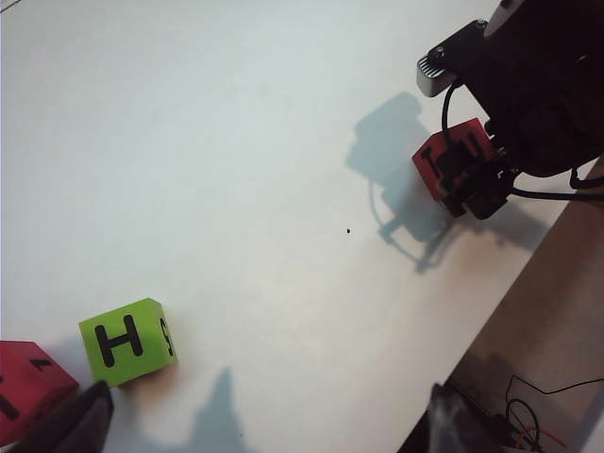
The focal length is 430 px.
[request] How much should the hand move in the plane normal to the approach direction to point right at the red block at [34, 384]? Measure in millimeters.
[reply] left 180 mm, down 157 mm
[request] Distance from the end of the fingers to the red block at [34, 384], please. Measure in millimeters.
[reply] 276 mm
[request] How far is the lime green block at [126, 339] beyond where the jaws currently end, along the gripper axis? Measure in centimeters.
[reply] 16.7 cm
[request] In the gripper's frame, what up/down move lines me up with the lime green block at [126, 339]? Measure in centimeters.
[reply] down 14.1 cm
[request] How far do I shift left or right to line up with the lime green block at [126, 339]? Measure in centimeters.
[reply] left 12.4 cm
